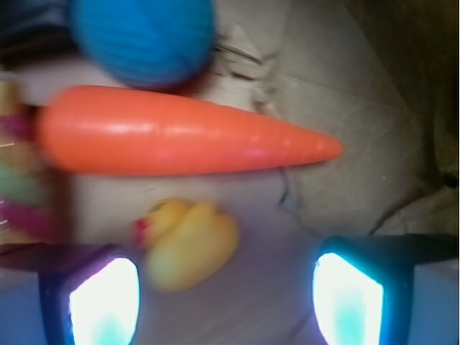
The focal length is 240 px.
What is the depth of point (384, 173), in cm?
9.0
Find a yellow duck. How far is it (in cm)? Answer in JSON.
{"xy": [190, 238], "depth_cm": 7.7}
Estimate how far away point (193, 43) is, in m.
0.064
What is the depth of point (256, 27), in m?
0.089
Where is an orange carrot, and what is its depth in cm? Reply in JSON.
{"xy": [98, 129], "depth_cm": 6.8}
